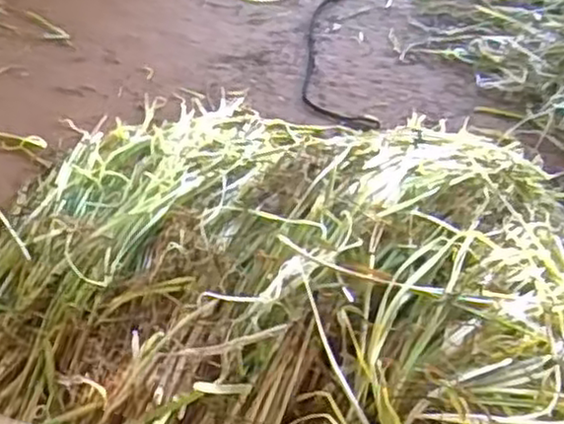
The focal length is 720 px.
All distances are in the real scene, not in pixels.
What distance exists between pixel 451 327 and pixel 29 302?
0.511 metres

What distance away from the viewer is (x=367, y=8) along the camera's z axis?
1620mm

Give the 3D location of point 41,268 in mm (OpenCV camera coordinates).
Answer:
(-314, 74, 925)

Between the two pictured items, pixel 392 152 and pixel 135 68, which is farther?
pixel 135 68

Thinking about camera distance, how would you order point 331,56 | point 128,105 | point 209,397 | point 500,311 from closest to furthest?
point 209,397, point 500,311, point 128,105, point 331,56

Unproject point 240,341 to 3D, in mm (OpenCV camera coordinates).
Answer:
(-41, 128, 705)

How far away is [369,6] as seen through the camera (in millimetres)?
1628

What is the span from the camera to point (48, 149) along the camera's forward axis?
1.224 m

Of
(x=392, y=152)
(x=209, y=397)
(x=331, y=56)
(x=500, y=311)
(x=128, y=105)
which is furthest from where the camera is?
(x=331, y=56)

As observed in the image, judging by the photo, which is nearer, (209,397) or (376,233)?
(209,397)

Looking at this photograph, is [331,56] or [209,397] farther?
[331,56]

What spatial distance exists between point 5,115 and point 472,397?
0.976m

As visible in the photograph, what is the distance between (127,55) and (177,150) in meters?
0.471

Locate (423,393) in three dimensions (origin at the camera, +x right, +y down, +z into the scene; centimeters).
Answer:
(13.9, 17.9, 70.7)

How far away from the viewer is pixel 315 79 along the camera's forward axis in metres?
1.399

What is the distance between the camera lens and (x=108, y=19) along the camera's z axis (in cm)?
153.7

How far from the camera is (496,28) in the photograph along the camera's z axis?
1.551m

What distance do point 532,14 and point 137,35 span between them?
2.820 ft

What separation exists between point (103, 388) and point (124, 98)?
28.40 inches

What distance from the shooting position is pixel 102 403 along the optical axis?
2.395ft

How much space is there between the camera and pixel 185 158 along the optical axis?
1.049 metres

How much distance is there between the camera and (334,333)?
749 mm

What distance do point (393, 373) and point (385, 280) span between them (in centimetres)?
10.3
